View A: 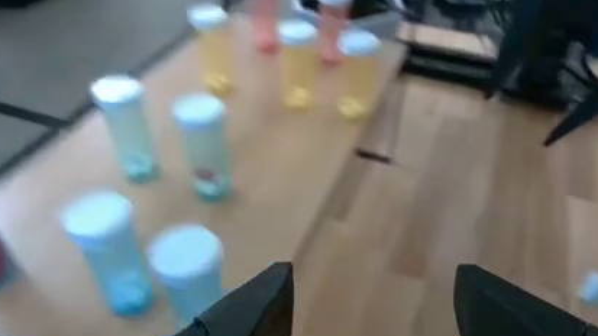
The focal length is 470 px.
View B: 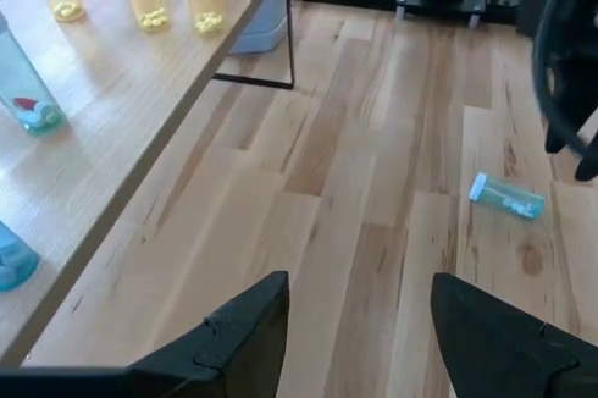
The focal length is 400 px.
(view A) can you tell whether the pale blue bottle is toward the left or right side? Left
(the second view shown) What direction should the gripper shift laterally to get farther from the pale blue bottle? Left
